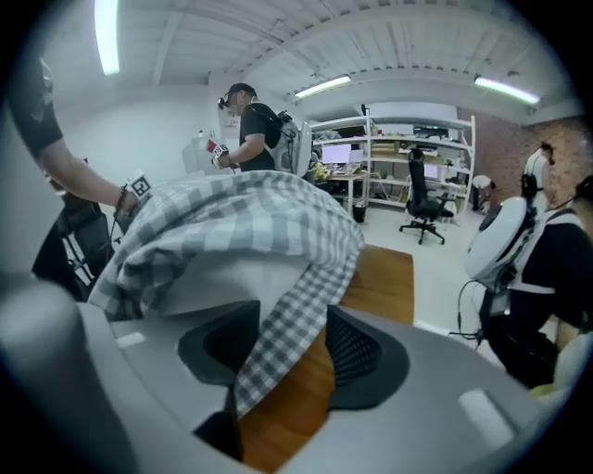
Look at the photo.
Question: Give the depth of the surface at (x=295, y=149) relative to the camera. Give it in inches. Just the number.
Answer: 38.1

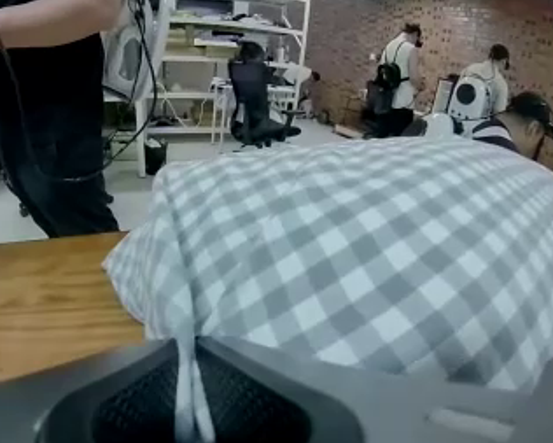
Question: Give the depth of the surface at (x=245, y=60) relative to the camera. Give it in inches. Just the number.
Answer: 78.0

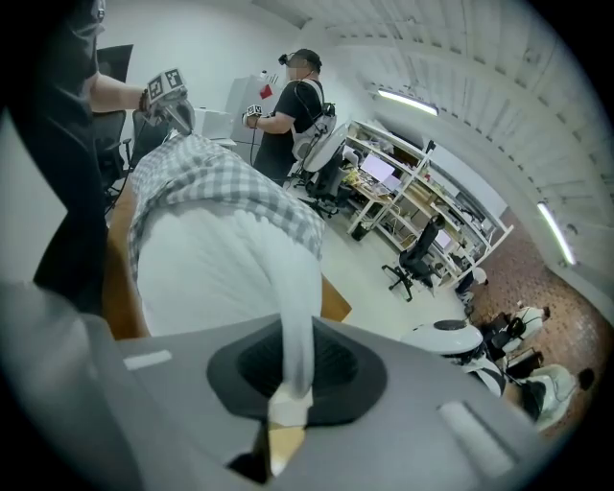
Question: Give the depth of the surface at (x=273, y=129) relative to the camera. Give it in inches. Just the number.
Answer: 30.2

